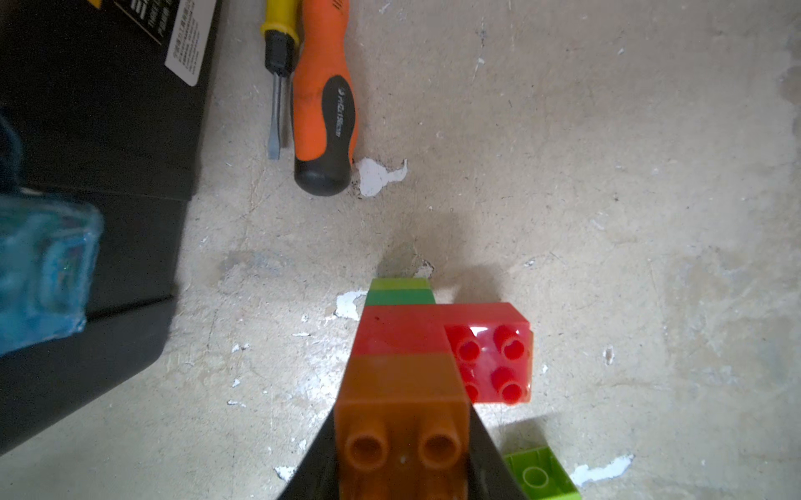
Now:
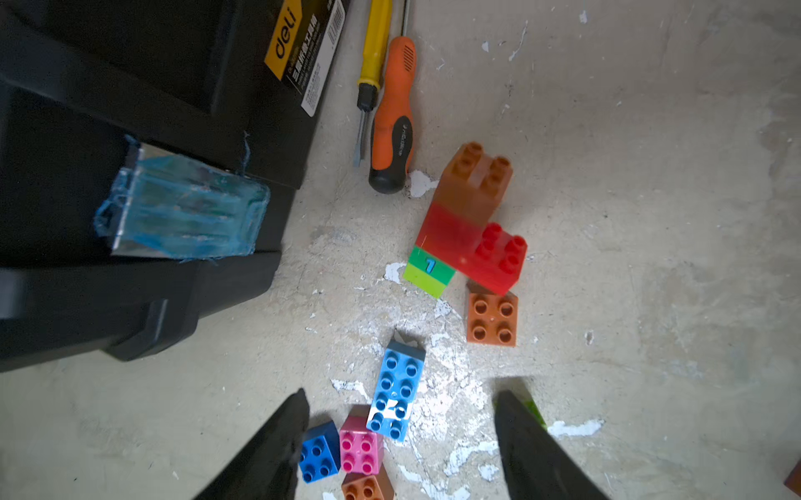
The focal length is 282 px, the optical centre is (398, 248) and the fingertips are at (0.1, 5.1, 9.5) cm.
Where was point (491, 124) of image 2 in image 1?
[462, 86]
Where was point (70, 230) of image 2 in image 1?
out of view
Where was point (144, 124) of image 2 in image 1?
out of view
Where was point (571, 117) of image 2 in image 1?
[564, 72]
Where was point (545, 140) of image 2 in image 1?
[533, 104]
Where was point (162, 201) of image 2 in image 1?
out of view
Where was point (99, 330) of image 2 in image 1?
out of view
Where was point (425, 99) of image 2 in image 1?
[367, 55]
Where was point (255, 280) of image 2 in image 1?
[125, 355]
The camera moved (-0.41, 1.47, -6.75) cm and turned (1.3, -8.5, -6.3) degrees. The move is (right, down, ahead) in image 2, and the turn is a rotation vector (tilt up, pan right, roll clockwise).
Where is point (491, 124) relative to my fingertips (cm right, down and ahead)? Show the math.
Match in image 1: (462, 86)
Lens distortion: small
Corrected for the turn = (462, 86) rotated by (-1.3, 8.5, 6.3) degrees = (525, 97)
Shift in x = 525 - 491 = 34 px
Pixels from centre = 525 - 398 = 127 px
Depth = (focal length · move right - pixels from centre · move ahead) / shift = (282 · (-0.41) - 127 · (-6.75)) / 34 = (-115.62 - (-857.25)) / 34 = 741.63 / 34 = 21.8 cm
Right of the camera ≈ 7.1 cm
Down from the camera ≈ -9.0 cm
Offset = (right, down, depth) - fingertips = (7.1, -9.0, 21.8) - (0.1, 5.1, 9.5) = (7.0, -14.1, 12.3) cm
Would the fingertips close on that exact spot? no
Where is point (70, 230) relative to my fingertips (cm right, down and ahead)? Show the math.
Match in image 1: out of view, so can't triangulate
Estimated depth ≈ 10.6 cm
Right of the camera = (x - centre x) · depth / focal length = (70 - 398) · 10.6 / 282 = -12.3 cm
Down from the camera = (y - centre y) · depth / focal length = (230 - 248) · 10.6 / 282 = -0.7 cm
Offset = (right, down, depth) - fingertips = (-12.3, -0.7, 10.6) - (0.1, 5.1, 9.5) = (-12.4, -5.8, 1.1) cm
Would the fingertips close on that exact spot? no
